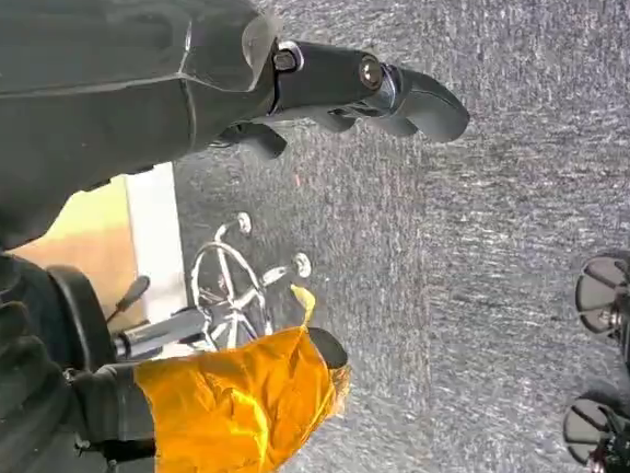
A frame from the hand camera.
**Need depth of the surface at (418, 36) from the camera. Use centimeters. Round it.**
Maybe 66 centimeters.

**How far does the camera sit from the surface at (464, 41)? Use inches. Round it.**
Roughly 24 inches.

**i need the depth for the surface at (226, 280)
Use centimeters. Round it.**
Maybe 108 centimeters.

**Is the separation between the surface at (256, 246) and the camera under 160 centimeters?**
yes

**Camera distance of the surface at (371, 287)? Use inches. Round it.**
Estimated at 32 inches.

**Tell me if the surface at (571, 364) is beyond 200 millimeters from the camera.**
yes

